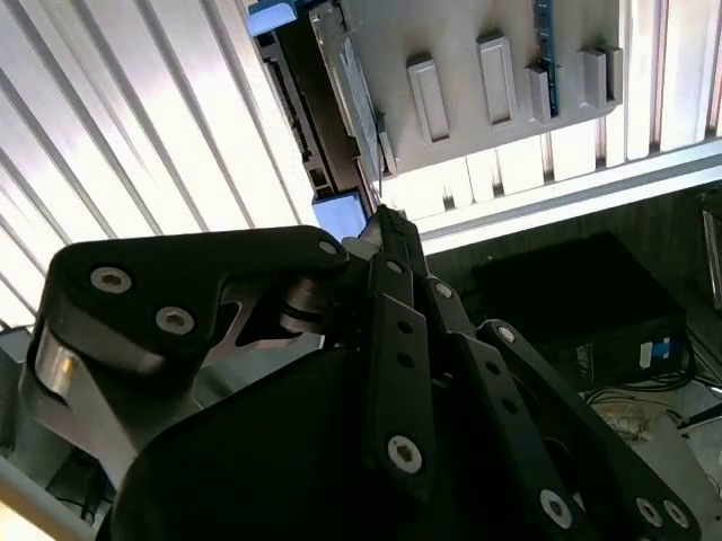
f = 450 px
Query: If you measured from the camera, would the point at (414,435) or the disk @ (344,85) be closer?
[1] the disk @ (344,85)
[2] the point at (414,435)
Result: [2] the point at (414,435)
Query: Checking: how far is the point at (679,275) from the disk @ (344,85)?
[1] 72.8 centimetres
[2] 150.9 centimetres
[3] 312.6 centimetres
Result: [2] 150.9 centimetres
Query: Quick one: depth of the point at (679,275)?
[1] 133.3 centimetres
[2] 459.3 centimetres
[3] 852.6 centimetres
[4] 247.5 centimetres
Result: [1] 133.3 centimetres
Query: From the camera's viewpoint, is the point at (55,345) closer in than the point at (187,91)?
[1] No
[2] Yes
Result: [2] Yes
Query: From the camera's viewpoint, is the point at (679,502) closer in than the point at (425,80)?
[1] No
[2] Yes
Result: [2] Yes
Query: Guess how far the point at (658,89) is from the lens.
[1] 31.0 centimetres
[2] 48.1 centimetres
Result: [1] 31.0 centimetres
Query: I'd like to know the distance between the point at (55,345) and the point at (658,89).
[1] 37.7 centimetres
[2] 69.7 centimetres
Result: [1] 37.7 centimetres
